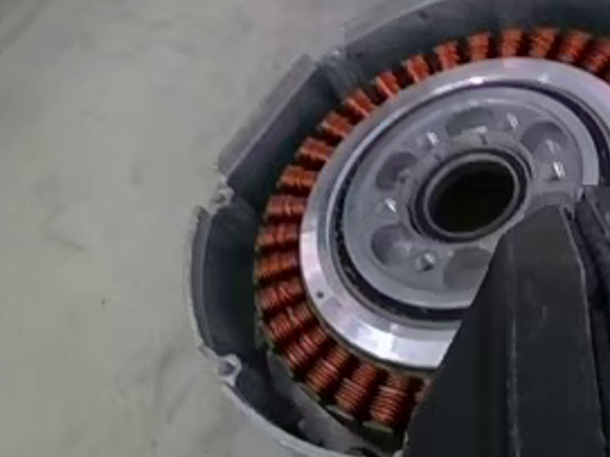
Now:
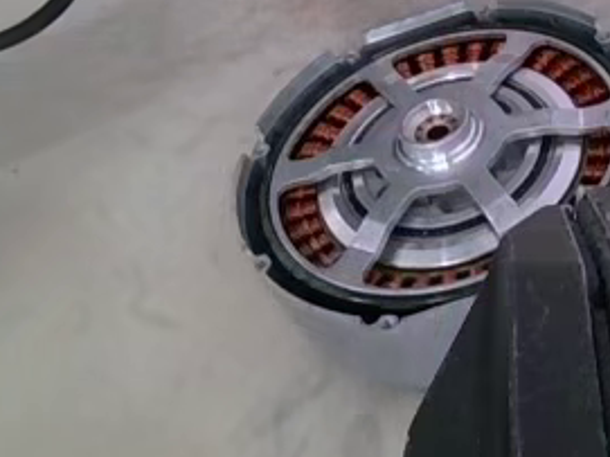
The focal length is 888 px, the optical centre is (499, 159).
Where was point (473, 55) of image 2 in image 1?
moved
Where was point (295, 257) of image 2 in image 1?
moved
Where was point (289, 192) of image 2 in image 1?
moved
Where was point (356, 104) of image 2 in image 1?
moved
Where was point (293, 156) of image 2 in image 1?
moved
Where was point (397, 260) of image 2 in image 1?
moved
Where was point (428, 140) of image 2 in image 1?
moved
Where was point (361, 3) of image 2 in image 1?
out of view
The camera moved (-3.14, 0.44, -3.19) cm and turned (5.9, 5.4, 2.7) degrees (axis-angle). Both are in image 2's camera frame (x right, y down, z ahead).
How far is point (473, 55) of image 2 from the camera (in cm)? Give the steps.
Match in image 1: it moved, so can't triangulate
Depth ≈ 22.4 cm
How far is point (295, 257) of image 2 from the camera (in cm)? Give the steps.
Match in image 1: it moved, so can't triangulate
Depth ≈ 19.0 cm
